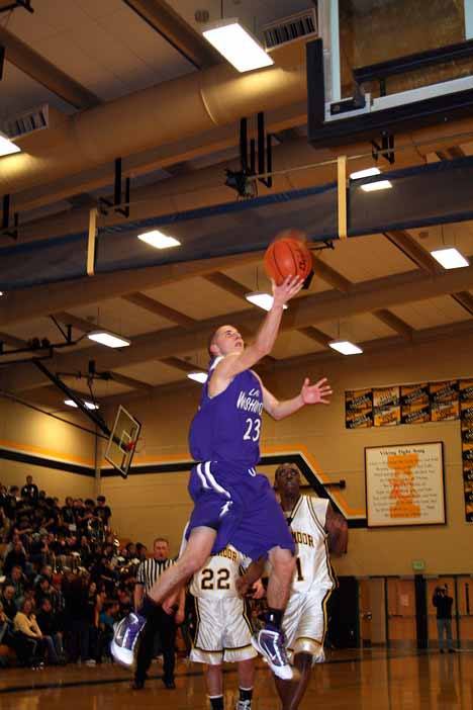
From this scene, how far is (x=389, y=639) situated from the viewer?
25.0m

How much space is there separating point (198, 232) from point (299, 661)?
17.6 ft

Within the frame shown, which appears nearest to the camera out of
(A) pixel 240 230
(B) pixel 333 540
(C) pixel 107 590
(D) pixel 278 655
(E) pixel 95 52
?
(D) pixel 278 655

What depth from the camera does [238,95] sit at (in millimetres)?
12828

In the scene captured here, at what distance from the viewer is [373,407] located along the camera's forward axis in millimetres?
26156

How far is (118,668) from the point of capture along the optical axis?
16.9 m

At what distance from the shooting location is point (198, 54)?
518 inches

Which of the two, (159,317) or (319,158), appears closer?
(319,158)

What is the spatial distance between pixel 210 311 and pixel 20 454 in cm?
754

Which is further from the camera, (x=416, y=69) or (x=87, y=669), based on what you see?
(x=87, y=669)

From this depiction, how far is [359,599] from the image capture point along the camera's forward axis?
25.5 m

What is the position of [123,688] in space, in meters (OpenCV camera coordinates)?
(-1.46, 4.31, 12.02)

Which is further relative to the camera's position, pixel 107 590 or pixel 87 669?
pixel 107 590

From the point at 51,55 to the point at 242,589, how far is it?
8982mm

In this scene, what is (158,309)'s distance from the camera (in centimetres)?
2256

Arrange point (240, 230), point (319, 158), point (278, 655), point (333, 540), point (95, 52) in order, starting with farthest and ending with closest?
1. point (319, 158)
2. point (95, 52)
3. point (240, 230)
4. point (333, 540)
5. point (278, 655)

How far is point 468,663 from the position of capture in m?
17.3

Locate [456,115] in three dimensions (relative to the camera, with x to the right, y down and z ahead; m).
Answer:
(1.61, -1.75, 6.79)

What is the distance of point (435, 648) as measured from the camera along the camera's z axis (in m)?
23.7

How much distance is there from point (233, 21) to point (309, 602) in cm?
678

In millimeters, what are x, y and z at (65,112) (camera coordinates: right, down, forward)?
(-2719, -3842, 14734)

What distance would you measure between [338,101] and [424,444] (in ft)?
62.5

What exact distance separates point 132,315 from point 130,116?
9642mm
